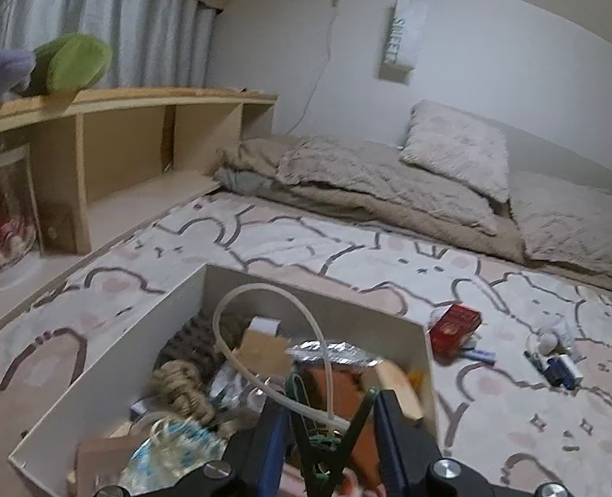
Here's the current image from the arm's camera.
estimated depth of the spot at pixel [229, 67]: 54.2 in
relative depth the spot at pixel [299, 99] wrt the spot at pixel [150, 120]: 13.9 in
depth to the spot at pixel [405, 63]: 45.2 in
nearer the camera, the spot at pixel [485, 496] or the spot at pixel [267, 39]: the spot at pixel [485, 496]
